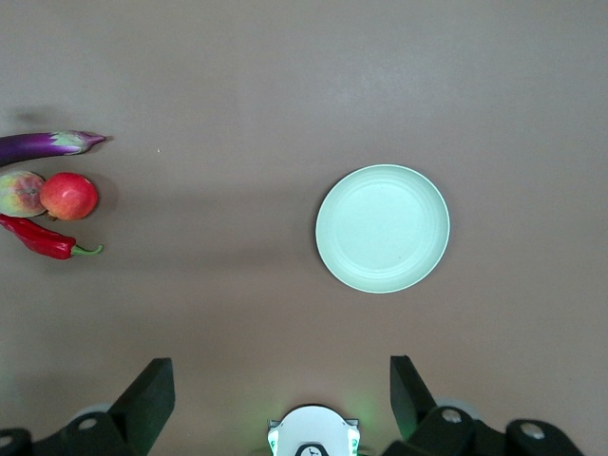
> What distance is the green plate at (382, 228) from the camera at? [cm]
The camera is 63.9 centimetres from the green plate at (382, 228).
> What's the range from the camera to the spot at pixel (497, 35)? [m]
I'd estimate 0.559 metres.
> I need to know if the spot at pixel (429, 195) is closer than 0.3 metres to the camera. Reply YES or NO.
NO
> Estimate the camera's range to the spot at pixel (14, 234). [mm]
Close to 635 millimetres.
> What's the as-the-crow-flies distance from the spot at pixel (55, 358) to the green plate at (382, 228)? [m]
approx 0.694 metres
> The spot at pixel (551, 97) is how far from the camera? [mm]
Close to 579 millimetres.
